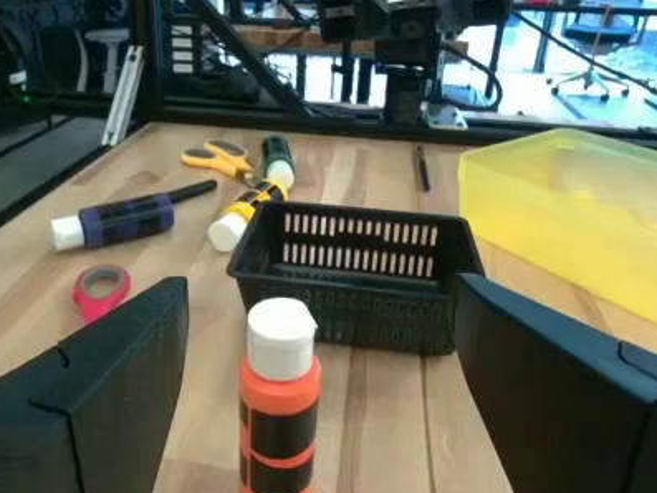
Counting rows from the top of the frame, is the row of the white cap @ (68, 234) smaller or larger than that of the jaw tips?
Smaller.
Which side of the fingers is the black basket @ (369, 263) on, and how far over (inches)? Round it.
right: 2
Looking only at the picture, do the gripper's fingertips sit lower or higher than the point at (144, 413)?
Higher.
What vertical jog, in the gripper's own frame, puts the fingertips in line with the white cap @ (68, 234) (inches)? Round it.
down: 4
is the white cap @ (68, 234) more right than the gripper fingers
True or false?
False.
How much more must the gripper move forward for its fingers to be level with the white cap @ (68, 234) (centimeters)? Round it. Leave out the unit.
30
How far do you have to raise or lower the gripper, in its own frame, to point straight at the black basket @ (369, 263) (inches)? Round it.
down: 5
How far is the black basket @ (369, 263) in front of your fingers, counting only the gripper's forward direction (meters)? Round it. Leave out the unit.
0.28
